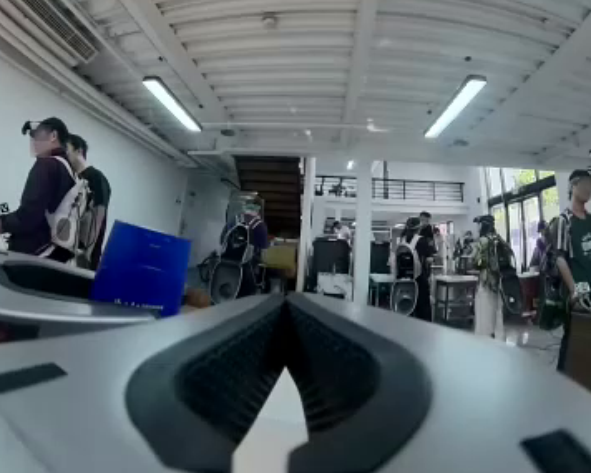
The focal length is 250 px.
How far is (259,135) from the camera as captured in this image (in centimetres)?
384.8

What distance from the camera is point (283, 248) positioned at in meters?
3.84

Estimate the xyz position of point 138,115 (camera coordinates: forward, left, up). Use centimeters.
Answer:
(309.5, 240.0, 170.9)

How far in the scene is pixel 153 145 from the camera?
3.51m

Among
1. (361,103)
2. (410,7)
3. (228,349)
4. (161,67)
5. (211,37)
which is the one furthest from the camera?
(361,103)

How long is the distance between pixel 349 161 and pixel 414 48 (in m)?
2.34

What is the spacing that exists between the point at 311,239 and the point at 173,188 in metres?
2.79

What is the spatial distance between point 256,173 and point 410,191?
11.027ft

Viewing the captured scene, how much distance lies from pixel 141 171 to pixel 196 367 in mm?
4414

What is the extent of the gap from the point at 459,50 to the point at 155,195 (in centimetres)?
474.5

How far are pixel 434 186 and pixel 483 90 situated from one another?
3.29 m

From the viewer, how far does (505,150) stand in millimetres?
3554

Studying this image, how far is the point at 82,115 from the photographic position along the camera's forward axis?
7.401 ft

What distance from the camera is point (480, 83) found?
5.275ft

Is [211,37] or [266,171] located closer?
[211,37]

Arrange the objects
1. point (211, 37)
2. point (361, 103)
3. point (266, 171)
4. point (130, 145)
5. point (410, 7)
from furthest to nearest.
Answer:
1. point (266, 171)
2. point (130, 145)
3. point (361, 103)
4. point (211, 37)
5. point (410, 7)

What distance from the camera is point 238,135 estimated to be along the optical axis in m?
3.89

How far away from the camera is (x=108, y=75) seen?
212.3 centimetres

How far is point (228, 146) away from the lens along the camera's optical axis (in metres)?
3.94

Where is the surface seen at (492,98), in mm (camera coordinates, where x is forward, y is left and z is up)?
(2221, -2360, 1457)

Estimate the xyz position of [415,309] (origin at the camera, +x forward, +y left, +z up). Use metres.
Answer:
(2.883, -1.387, -0.898)

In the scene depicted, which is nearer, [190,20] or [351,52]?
[190,20]

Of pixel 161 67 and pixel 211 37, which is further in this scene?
pixel 161 67
